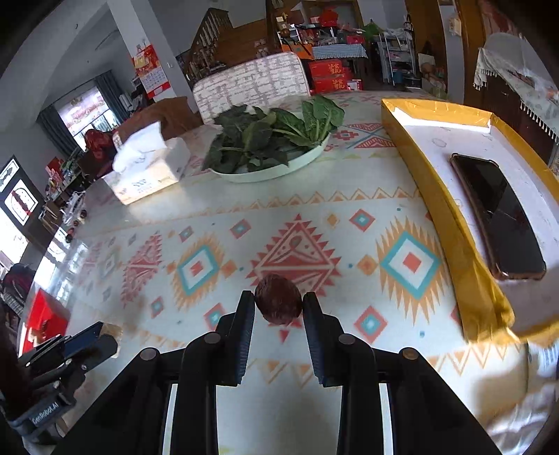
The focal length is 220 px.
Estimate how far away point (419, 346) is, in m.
0.100
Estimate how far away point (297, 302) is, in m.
0.114
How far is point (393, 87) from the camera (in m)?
2.270
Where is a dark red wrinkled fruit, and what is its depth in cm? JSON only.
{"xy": [278, 299], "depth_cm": 11.0}
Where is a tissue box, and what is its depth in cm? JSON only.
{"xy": [156, 169], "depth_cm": 28.7}
